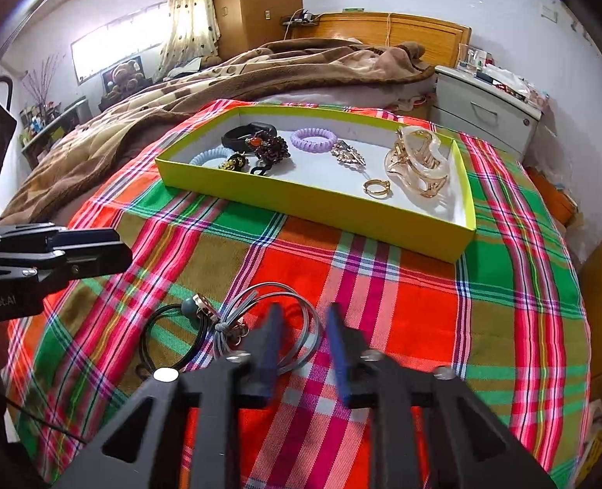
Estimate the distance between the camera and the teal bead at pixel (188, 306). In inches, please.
4.7 inches from the camera.
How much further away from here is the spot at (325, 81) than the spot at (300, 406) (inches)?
Roughly 16.0 inches.
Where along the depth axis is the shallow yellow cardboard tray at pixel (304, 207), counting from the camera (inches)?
Around 6.3 inches.
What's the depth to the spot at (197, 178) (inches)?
It's roughly 7.3 inches from the lens.
